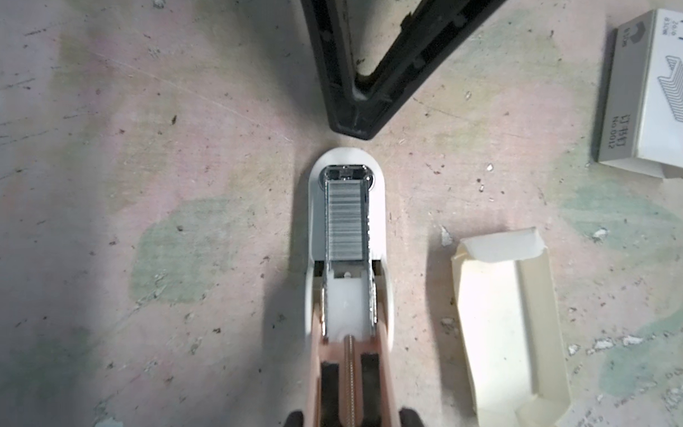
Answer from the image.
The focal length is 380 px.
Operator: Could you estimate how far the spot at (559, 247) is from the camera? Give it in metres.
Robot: About 0.147 m
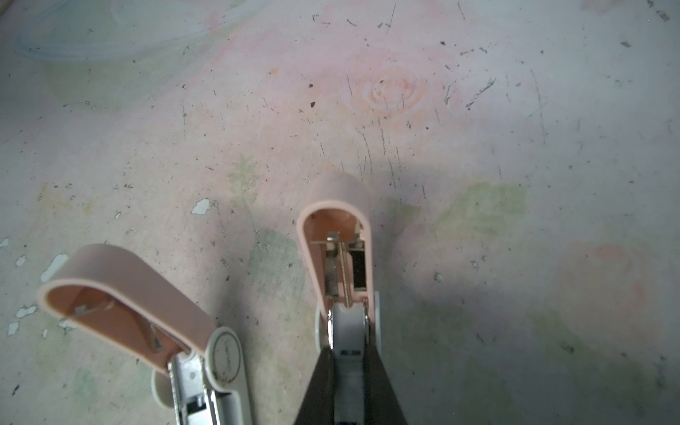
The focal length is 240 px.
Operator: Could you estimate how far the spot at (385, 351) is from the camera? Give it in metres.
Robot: About 0.117 m
